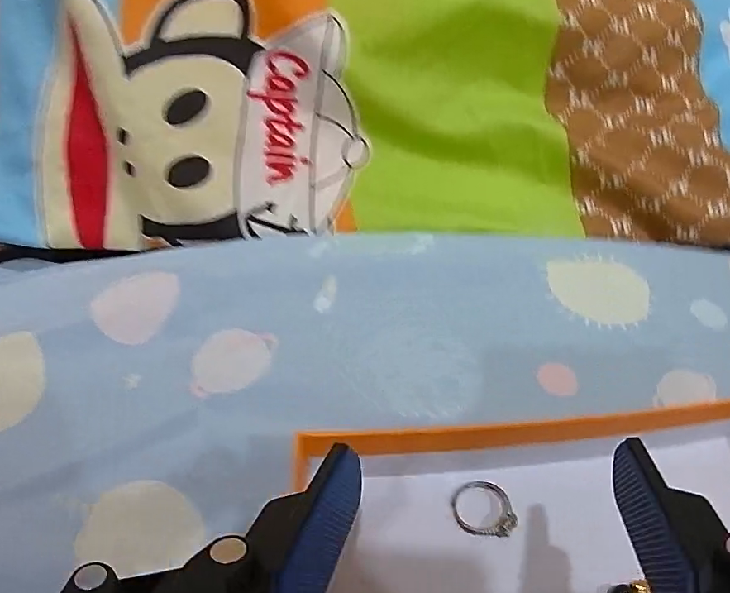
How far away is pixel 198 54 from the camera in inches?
10.27

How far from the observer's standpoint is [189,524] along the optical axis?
0.162m

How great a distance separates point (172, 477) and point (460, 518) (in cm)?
10.8

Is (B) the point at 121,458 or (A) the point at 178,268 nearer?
(B) the point at 121,458

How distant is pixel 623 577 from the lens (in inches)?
5.70

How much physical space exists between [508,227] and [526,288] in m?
0.070

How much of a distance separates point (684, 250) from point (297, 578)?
0.316 metres

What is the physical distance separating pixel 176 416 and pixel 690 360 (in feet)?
0.800

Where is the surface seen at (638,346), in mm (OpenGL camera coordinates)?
(136, -25, -227)

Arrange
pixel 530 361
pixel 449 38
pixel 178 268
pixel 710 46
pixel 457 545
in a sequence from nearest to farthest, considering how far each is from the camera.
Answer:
pixel 457 545, pixel 530 361, pixel 178 268, pixel 449 38, pixel 710 46

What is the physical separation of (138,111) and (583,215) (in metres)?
0.288

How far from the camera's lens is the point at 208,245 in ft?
0.904

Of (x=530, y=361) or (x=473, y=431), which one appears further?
(x=530, y=361)

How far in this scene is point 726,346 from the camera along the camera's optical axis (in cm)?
22.6

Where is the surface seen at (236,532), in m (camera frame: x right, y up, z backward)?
(-0.049, -0.080, -0.161)

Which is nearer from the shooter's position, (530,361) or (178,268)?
(530,361)

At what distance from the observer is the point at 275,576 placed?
0.074 m

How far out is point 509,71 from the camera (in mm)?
299

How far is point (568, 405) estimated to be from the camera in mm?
203

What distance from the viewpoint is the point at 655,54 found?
0.299m

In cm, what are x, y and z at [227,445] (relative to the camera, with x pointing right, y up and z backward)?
(-5.4, -5.5, -18.5)

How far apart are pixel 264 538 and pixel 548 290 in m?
0.209

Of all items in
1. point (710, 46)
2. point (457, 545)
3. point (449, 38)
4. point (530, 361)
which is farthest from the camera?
point (710, 46)
